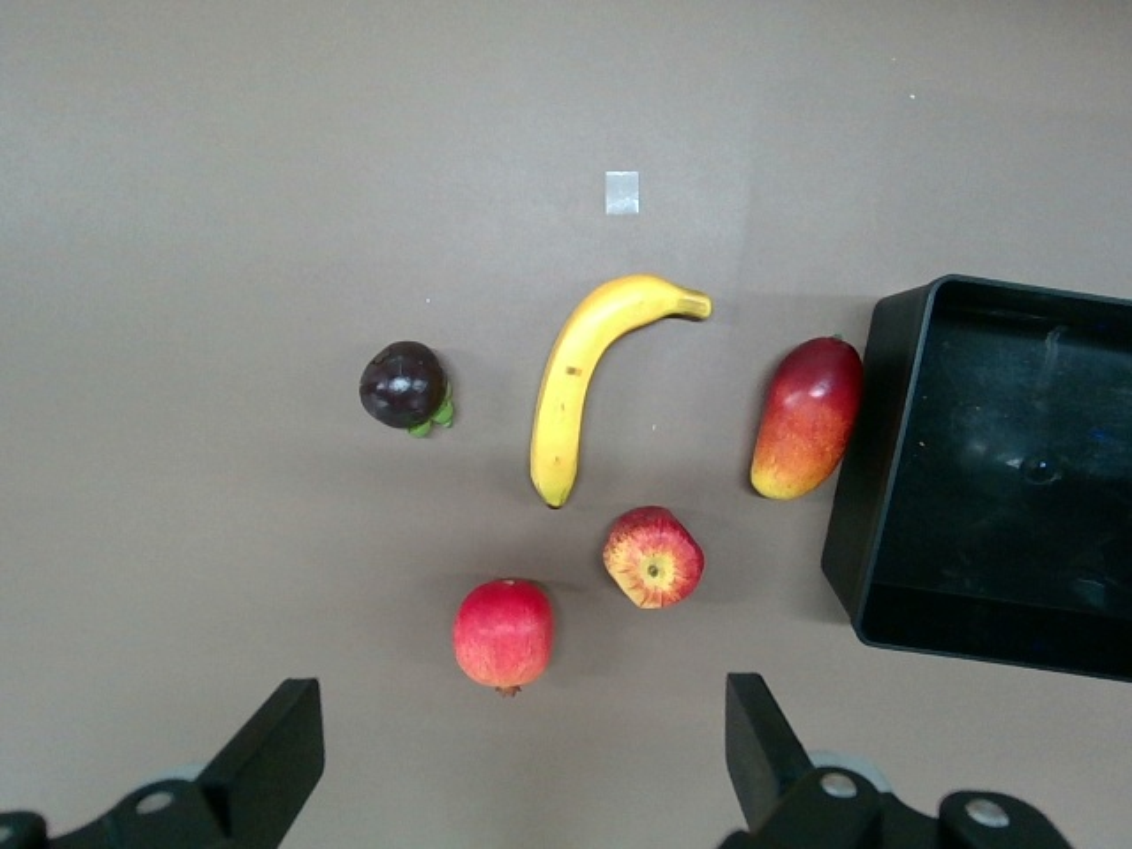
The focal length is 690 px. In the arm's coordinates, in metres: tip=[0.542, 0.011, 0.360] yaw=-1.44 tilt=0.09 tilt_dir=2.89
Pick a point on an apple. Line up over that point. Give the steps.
Apple: at (655, 558)
Spot straight below the gripper: (572, 438)
Gap right in the picture ≈ 0.057 m
Gap up in the picture ≈ -0.081 m
Picture right, in the arm's axes = (cos(yaw), sin(yaw)) = (cos(-1.44), sin(-1.44)) = (0.130, -0.991)
Picture up, in the arm's axes = (-sin(yaw), cos(yaw)) = (0.991, 0.130)
Move = gap right × picture right + gap up × picture up = 0.057 × (0.130, -0.991) + (-0.081) × (0.991, 0.130) = (-0.073, -0.067) m
New position = tip + move = (0.542, 0.011) + (-0.073, -0.067) = (0.469, -0.056) m
Distance to move = √((-0.073)² + (-0.067)²) = 0.099 m
Lined up already (within 0.02 m)? 0.099 ≥ 0.02, so no
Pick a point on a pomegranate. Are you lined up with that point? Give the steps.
Pomegranate: at (504, 619)
Spot straight below the gripper: (572, 438)
Gap right in the picture ≈ -0.050 m
Gap up in the picture ≈ -0.124 m
Picture right, in the arm's axes = (cos(yaw), sin(yaw)) = (cos(-1.44), sin(-1.44)) = (0.130, -0.991)
Picture up, in the arm's axes = (-sin(yaw), cos(yaw)) = (0.991, 0.130)
Move = gap right × picture right + gap up × picture up = -0.050 × (0.130, -0.991) + (-0.124) × (0.991, 0.130) = (-0.129, 0.033) m
New position = tip + move = (0.542, 0.011) + (-0.129, 0.033) = (0.413, 0.044) m
Distance to move = √((-0.129)² + 0.033²) = 0.133 m
Lined up (within 0.02 m)? 0.133 ≥ 0.02, so no
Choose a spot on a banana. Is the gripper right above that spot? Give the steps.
Banana: at (623, 305)
Spot straight below the gripper: (572, 438)
Gap right in the picture ≈ 0.037 m
Gap up in the picture ≈ 0.093 m
Picture right, in the arm's axes = (cos(yaw), sin(yaw)) = (cos(-1.44), sin(-1.44)) = (0.130, -0.991)
Picture up, in the arm's axes = (-sin(yaw), cos(yaw)) = (0.991, 0.130)
Move = gap right × picture right + gap up × picture up = 0.037 × (0.130, -0.991) + 0.093 × (0.991, 0.130) = (0.097, -0.025) m
New position = tip + move = (0.542, 0.011) + (0.097, -0.025) = (0.639, -0.014) m
Distance to move = √(0.097² + (-0.025)²) = 0.100 m
Lined up (within 0.02 m)? 0.100 ≥ 0.02, so no
